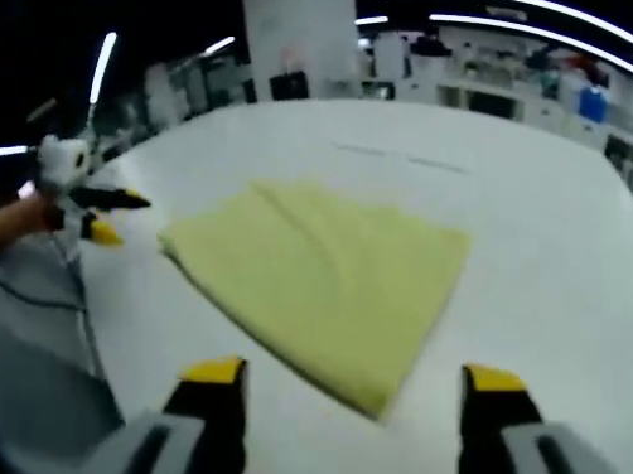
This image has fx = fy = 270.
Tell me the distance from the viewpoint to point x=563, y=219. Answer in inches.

Roughly 10.3 inches

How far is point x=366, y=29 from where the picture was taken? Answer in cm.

Roughly 434.6 centimetres

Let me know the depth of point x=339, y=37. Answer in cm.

Roughly 247.4 centimetres

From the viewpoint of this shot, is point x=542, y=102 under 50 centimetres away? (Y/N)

N

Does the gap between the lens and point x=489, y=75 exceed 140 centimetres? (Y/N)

Y

